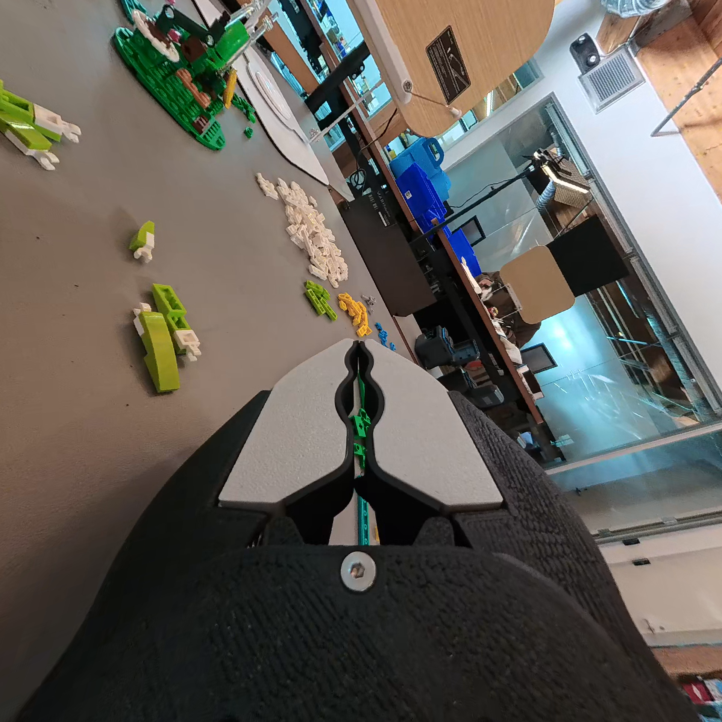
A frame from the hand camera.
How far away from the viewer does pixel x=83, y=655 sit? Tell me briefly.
0.04 metres or so.

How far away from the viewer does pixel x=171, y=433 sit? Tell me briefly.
0.12 metres or so.

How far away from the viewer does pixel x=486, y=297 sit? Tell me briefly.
1.70 metres or so.

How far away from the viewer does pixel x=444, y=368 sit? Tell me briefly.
1.75 metres or so.

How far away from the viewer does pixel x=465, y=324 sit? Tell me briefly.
1.66 metres or so.

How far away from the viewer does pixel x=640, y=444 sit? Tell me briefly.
3.21 metres or so.

